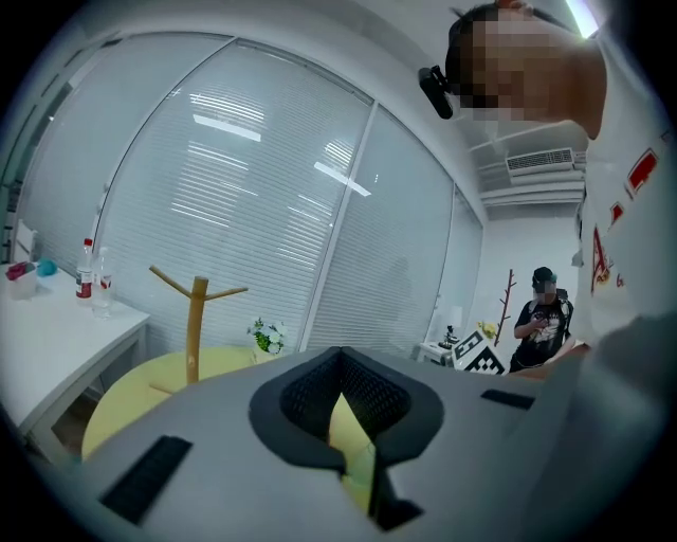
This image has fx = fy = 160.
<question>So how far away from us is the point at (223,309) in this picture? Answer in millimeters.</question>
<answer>576 mm.</answer>
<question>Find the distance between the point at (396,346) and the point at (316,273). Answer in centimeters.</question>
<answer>81.2 cm.</answer>
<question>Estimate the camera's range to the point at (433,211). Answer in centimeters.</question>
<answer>113.8 cm.</answer>
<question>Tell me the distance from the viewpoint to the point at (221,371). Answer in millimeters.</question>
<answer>395 mm.</answer>
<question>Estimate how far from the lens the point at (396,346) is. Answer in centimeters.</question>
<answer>106.0 cm.</answer>
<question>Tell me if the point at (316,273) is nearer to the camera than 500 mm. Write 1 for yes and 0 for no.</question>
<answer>0</answer>
